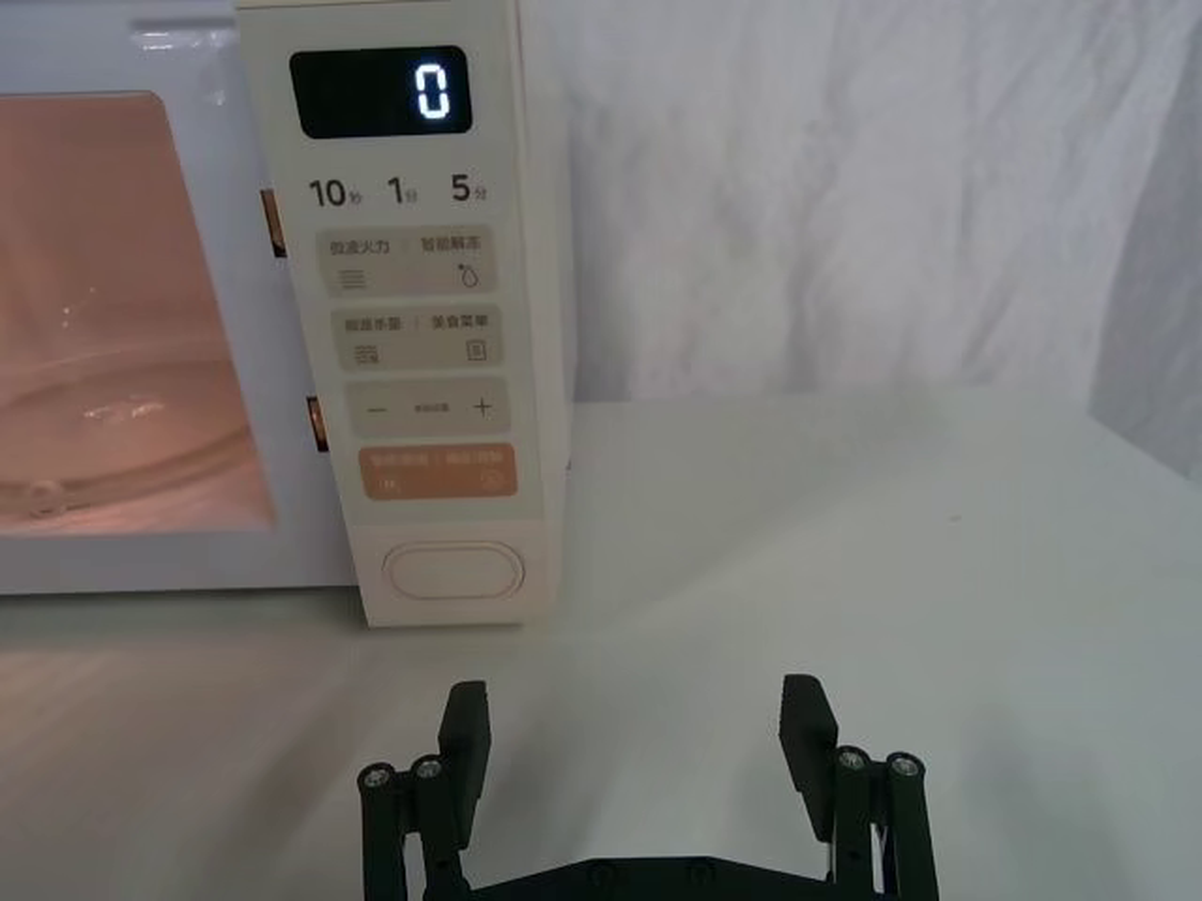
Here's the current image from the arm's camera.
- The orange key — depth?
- 27.8 cm.
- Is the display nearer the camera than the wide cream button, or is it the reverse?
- The display.
